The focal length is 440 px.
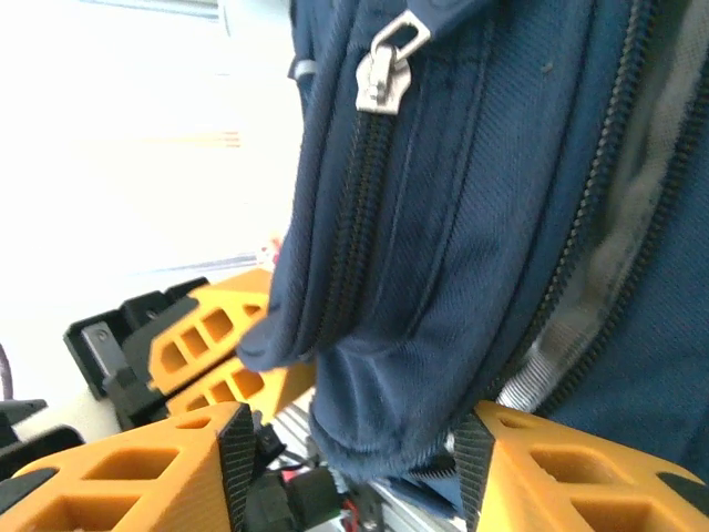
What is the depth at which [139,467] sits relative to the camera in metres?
0.073

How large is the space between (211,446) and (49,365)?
761 millimetres

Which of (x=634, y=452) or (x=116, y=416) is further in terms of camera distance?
(x=116, y=416)

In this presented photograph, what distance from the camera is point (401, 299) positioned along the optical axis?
3.65 inches

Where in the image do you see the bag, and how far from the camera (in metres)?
(422, 277), 0.091 metres

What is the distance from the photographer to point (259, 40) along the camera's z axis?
18.62 inches

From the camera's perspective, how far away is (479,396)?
0.086 m

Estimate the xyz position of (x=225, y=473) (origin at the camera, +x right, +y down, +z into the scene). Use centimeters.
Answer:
(-2.2, 3.7, 7.6)

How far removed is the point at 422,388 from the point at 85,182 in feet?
2.500

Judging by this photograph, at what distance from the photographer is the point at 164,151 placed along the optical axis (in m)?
0.747

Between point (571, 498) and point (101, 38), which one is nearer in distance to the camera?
point (571, 498)

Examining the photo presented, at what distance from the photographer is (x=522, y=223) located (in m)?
0.076

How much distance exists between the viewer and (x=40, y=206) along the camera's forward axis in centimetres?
66.3

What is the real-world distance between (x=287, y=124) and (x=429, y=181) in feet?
1.664

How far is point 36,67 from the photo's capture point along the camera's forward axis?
0.655 metres

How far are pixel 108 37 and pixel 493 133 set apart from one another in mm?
823

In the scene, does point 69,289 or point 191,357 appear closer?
point 191,357

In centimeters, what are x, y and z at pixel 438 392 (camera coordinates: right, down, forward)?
(1.7, 2.5, 8.6)
